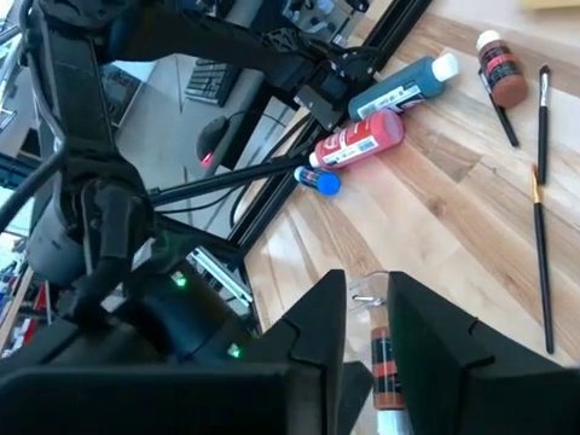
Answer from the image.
The axial distance from the jaws to the white cap @ (446, 64) is 0.420 metres.
The remaining forward travel before the fingers are even with the small brown bottle is 0.342 metres.
The off-center distance of the white cap @ (446, 64) from the gripper centerline is 0.131 metres to the right.
Relative to the gripper, the small brown bottle is on the right.
